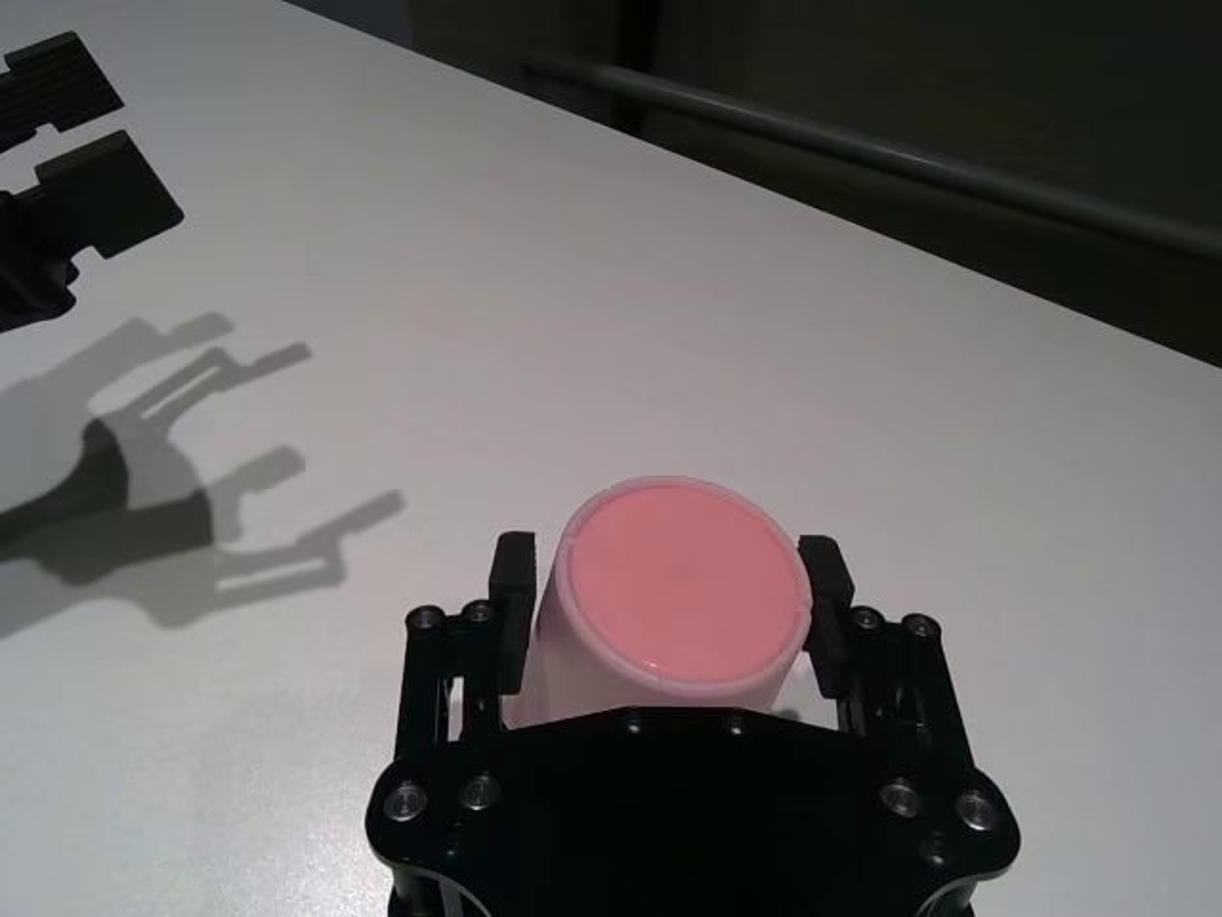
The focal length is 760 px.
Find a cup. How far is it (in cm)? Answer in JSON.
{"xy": [680, 581], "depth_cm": 15.2}
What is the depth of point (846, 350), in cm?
30.8
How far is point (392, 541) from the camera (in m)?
0.247
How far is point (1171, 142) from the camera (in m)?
0.669
